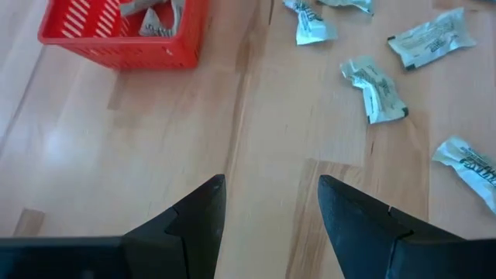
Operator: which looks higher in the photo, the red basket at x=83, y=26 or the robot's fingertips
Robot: The red basket at x=83, y=26
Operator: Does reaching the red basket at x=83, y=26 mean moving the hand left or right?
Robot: left
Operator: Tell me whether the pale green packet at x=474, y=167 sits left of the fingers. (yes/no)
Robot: No
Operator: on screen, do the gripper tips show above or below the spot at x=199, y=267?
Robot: Above
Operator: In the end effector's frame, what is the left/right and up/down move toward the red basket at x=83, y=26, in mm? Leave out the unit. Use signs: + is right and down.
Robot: [-150, -75]
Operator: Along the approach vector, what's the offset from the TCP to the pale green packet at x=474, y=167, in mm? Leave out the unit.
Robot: 49
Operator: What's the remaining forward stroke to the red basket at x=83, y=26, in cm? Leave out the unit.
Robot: 13.1
